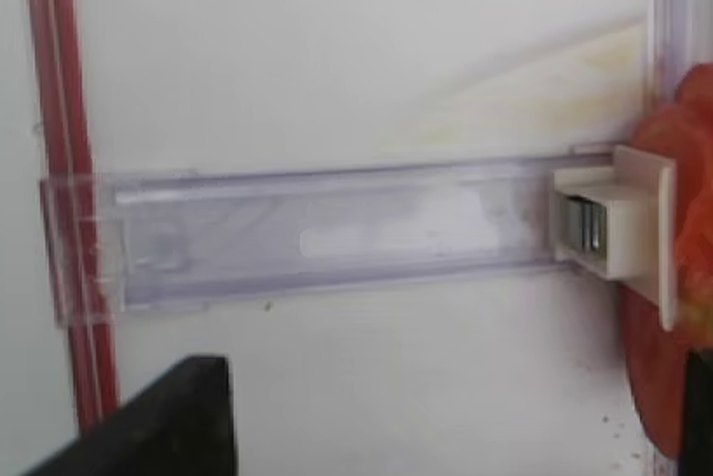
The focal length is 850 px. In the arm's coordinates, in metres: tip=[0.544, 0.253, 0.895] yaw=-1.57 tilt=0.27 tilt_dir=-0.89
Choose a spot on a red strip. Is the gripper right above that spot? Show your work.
Red strip: pixel (77, 286)
Where the gripper would land: (359, 229)
Gap right in the picture ≈ -0.074 m
Gap up in the picture ≈ -0.012 m
Picture right, in the arm's axes = (cos(yaw), sin(yaw)) = (cos(-1.57), sin(-1.57)) = (0.001, -1.000)
Picture up, in the arm's axes = (-sin(yaw), cos(yaw)) = (1.000, 0.001)
Move = gap right × picture right + gap up × picture up = -0.074 × (0.001, -1.000) + (-0.012) × (1.000, 0.001) = (-0.012, 0.074) m
New position = tip + move = (0.544, 0.253) + (-0.012, 0.074) = (0.532, 0.327) m
Distance to move = √((-0.012)² + 0.074²) = 0.075 m
Lined up (within 0.02 m)? 0.075 ≥ 0.02, so no
